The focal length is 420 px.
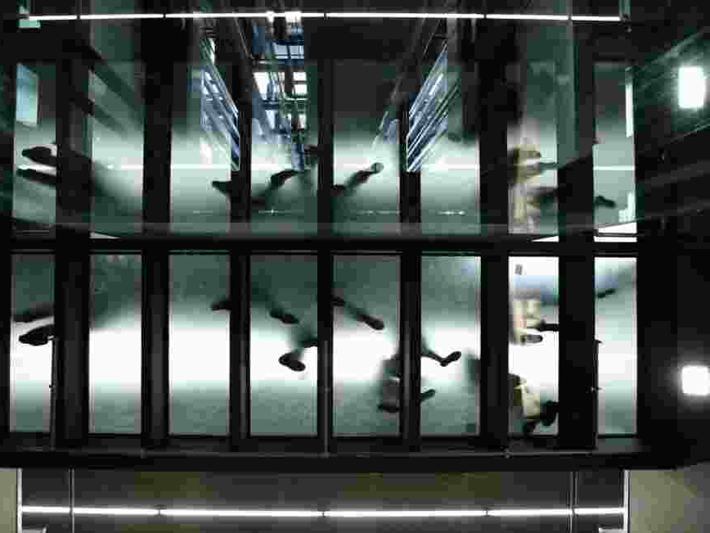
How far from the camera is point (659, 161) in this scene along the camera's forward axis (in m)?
1.96

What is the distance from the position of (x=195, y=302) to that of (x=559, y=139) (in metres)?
2.70

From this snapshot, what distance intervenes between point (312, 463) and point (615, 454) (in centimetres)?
231

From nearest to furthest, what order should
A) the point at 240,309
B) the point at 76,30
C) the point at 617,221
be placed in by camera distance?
the point at 76,30 < the point at 617,221 < the point at 240,309

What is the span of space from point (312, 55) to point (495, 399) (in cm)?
277

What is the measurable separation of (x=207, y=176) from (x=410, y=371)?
203 cm

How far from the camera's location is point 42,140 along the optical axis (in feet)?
6.58

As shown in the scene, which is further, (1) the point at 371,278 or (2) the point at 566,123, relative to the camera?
(1) the point at 371,278

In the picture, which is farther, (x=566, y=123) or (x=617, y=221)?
(x=617, y=221)

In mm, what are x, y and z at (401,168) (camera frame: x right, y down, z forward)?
(315, -684, 2954)

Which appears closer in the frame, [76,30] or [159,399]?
[76,30]

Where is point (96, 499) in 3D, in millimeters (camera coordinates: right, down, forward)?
(-2090, 1878, 3278)

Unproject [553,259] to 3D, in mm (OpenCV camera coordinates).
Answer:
(1585, -53, 3483)

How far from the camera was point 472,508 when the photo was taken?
136 inches

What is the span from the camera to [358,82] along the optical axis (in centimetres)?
253

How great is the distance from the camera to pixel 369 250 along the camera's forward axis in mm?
3299

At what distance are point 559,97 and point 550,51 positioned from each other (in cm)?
34

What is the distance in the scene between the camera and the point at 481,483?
3456mm

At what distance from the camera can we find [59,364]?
10.0 ft

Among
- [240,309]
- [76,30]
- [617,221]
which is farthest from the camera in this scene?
[240,309]

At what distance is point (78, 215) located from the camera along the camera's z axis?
7.90ft

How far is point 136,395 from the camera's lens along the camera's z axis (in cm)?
325

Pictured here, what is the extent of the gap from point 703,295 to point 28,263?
5.35 metres
